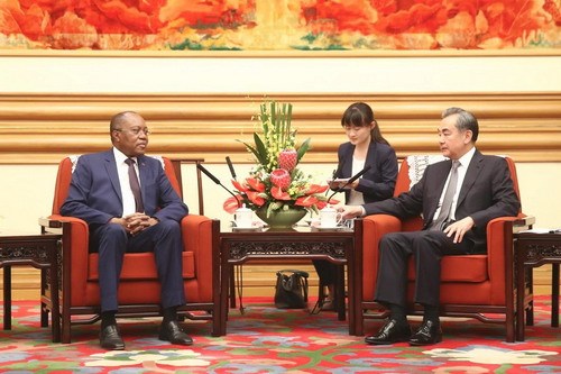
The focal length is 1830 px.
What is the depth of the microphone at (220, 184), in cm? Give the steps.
Edge pixels: (197, 163), (241, 205)
Real span parallel to the image plane ≈ 35.6 cm
Span in pixels = √((241 - 197)² + (205 - 163)²) = 61 px
Distance = focal length · real span / span in pixels = 1830 · 35.6 / 61 = 1068.0 cm
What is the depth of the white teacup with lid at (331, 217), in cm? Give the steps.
Edge pixels: (319, 219), (341, 219)
Real span parallel to the image plane ≈ 12.6 cm
Span in pixels = 341 - 319 = 22 px
Distance = focal length · real span / span in pixels = 1830 · 12.6 / 22 = 1048.1 cm
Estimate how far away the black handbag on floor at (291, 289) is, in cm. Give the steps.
Edge pixels: (291, 269), (291, 309)
Real span parallel to the image plane ≈ 25.8 cm
Span in pixels = 309 - 269 = 40 px
Distance = focal length · real span / span in pixels = 1830 · 25.8 / 40 = 1180.3 cm
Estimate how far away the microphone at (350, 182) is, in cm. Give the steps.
Edge pixels: (327, 199), (369, 167)
Real span parallel to the image plane ≈ 31.4 cm
Span in pixels = √((369 - 327)² + (199 - 167)²) = 53 px
Distance = focal length · real span / span in pixels = 1830 · 31.4 / 53 = 1084.2 cm
